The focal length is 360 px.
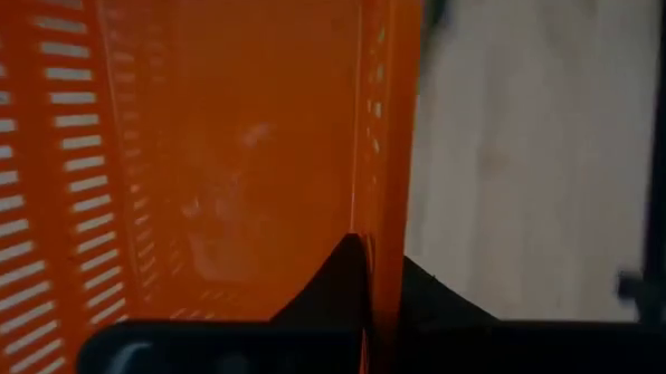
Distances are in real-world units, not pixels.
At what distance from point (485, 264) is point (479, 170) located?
0.284 ft

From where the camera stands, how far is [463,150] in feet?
1.09

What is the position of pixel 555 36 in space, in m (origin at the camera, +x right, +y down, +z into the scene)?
(0.203, -0.137, 0.328)

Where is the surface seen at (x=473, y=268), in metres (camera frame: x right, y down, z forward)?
(0.129, 0.075, 0.332)

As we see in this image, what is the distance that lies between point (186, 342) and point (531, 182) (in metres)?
0.35

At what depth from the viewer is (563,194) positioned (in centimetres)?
32.8

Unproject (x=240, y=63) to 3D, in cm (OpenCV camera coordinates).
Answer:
(-4.6, -6.2, 18.0)

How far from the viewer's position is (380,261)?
68 millimetres

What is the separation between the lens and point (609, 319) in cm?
32.5

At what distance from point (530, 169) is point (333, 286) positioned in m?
0.32

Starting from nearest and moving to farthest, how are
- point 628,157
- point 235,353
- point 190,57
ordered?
point 235,353
point 190,57
point 628,157

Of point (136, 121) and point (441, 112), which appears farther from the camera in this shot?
point (441, 112)

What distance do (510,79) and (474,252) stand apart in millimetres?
162

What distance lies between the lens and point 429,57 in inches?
13.13

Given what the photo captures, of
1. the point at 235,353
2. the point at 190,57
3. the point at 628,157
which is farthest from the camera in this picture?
the point at 628,157

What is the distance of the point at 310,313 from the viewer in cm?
6.1

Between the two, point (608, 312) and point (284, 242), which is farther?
point (608, 312)

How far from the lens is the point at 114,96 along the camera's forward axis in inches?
7.53

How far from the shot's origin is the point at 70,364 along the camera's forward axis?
0.554 ft

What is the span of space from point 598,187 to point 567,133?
5.7 centimetres

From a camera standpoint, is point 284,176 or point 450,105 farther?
point 450,105

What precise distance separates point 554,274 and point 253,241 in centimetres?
28.5

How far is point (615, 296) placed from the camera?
32.5 centimetres
